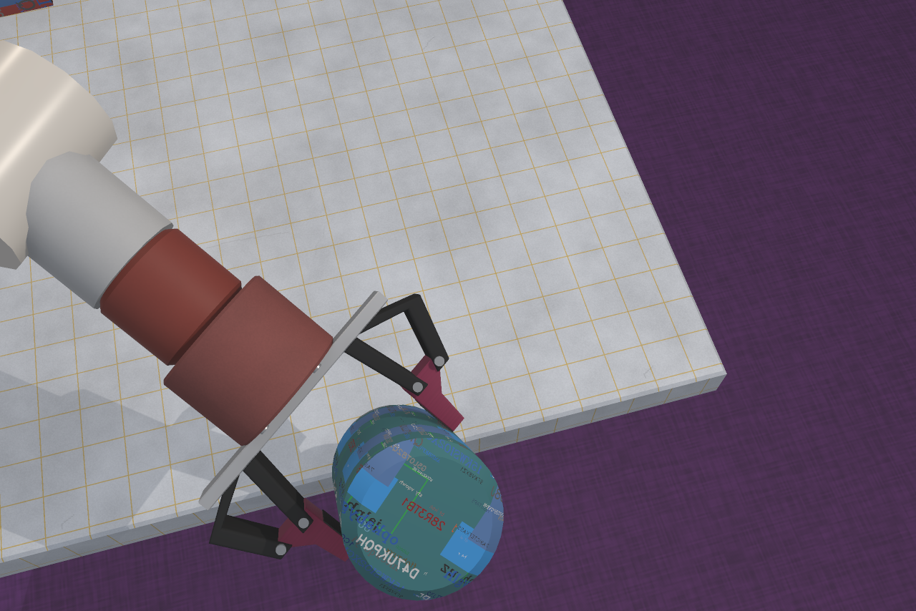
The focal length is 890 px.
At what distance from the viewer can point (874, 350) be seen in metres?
1.29

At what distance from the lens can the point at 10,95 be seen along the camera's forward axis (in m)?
0.35

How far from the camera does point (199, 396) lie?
371mm

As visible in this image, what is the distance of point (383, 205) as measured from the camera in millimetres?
587

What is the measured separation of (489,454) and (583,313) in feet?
2.31

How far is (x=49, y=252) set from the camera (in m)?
0.36

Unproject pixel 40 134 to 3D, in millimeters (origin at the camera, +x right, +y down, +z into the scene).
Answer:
(-166, -68, 355)

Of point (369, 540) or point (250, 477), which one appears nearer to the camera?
point (369, 540)

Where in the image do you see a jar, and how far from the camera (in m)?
(414, 504), 0.352 m

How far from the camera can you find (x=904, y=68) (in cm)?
153.0

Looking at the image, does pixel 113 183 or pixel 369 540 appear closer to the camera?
pixel 369 540

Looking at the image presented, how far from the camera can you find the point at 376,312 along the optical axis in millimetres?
394

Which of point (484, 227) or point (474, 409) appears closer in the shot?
point (474, 409)

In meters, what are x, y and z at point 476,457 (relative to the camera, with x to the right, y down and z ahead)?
(0.008, 0.062, 0.361)

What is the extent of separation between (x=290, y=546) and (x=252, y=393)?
74 mm

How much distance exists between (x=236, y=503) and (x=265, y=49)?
0.33m

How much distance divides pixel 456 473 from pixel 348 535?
4.9cm

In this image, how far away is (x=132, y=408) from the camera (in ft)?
1.72
